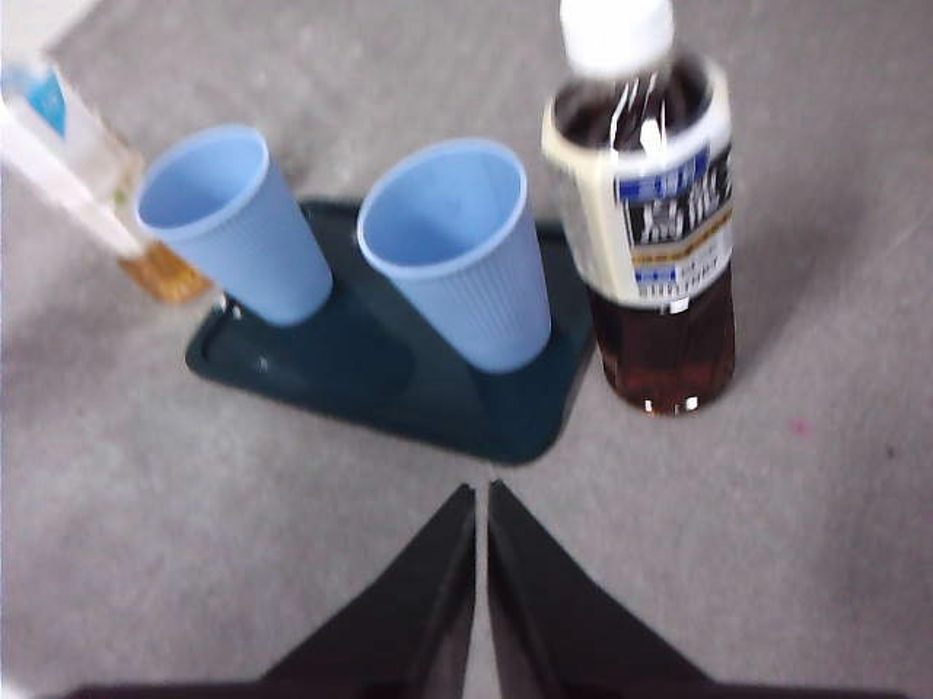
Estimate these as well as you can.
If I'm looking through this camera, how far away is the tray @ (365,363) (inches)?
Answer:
about 15.6 in
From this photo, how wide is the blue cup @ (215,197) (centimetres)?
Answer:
about 7.0 cm
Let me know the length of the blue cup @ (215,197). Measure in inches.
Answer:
about 4.7 in
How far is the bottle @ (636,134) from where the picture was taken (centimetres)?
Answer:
about 19.3 cm
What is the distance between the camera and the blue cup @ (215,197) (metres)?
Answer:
about 0.406 m
